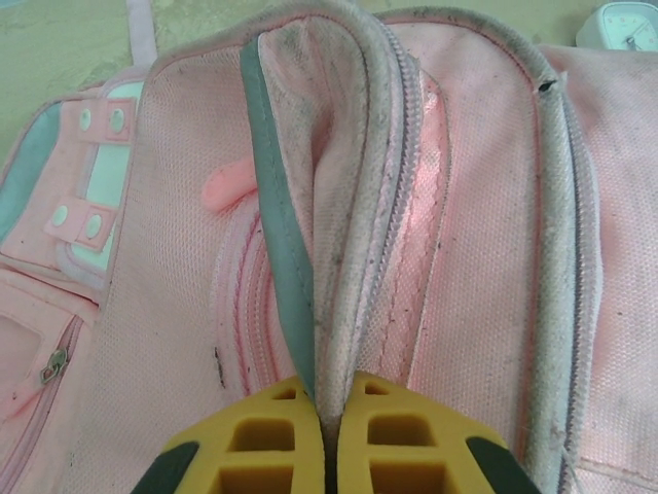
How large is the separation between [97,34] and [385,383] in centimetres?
48.4

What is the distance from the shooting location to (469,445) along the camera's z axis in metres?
0.06

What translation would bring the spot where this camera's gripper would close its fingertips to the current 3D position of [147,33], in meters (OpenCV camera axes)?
(-0.190, -0.259, 0.330)

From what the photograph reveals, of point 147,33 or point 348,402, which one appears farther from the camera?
point 147,33

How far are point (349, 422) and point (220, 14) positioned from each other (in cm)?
49.0

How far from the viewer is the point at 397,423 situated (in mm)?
72

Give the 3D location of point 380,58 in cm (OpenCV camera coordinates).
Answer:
(1.2, -3.8, 8.2)

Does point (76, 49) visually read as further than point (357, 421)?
Yes

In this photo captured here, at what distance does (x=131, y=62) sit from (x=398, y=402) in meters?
0.45

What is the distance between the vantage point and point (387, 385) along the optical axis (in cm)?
8.1

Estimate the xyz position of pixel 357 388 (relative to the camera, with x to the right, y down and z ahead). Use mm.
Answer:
(7, 29, 81)

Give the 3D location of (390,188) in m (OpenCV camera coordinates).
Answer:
(0.013, -0.011, 0.079)

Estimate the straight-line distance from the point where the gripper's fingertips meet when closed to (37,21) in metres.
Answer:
0.51

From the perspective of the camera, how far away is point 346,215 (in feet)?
0.26

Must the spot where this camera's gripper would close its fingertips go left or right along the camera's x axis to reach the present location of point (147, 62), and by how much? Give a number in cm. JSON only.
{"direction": "left", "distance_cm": 18.3}

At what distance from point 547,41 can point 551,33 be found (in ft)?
0.06

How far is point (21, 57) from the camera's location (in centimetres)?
39.3

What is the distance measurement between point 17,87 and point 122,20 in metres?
0.13

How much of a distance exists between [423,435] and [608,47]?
0.55m

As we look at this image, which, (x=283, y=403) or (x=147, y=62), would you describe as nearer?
(x=283, y=403)

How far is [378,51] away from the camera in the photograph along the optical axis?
0.272 ft

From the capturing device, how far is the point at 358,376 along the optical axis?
86 millimetres

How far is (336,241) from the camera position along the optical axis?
3.13 inches

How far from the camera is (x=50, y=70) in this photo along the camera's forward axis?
1.284 ft

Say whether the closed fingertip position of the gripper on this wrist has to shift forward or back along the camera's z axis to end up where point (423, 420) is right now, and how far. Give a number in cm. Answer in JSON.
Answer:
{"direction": "back", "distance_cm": 2.5}
